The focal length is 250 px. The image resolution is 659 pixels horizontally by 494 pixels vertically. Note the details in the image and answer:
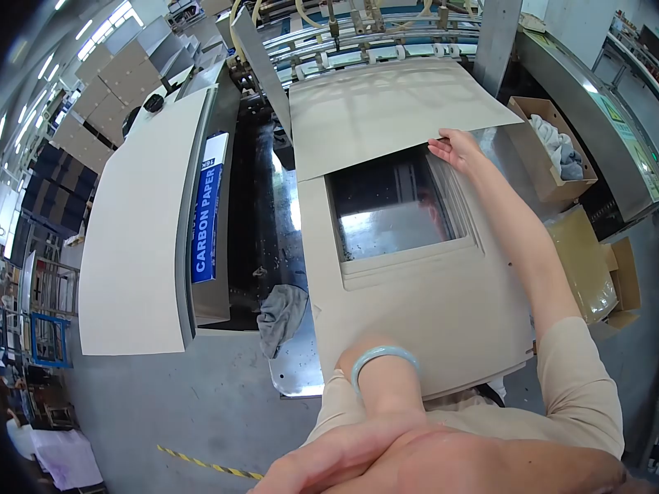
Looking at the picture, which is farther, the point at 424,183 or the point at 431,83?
the point at 424,183

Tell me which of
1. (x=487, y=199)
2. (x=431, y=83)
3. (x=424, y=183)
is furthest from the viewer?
(x=424, y=183)

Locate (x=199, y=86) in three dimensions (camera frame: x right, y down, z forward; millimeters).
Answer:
(-353, -418, 504)

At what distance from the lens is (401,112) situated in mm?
478

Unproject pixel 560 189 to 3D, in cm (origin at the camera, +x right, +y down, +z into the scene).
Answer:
(54.2, -14.2, 40.0)

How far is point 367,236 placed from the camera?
53.0 centimetres

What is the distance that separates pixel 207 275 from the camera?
29.2cm

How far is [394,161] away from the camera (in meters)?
0.643

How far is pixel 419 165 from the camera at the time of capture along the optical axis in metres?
0.638

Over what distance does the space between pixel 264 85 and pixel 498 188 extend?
0.444 m

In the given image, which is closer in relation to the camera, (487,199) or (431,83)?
(487,199)

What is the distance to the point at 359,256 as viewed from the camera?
51.2 cm

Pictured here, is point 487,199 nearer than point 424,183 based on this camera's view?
Yes

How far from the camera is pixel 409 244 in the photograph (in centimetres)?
62.0

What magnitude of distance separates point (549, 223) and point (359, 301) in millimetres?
454

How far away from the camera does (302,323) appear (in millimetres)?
503

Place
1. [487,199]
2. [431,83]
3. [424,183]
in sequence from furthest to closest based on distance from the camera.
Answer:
[424,183] → [431,83] → [487,199]

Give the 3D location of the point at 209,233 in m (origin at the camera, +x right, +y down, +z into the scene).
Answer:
(-0.161, -0.019, 0.313)

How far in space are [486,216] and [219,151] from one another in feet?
1.480

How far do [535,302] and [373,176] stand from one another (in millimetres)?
502

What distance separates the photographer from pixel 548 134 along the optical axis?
0.361 metres

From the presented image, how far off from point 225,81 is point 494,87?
715 mm

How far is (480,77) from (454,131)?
0.340 meters
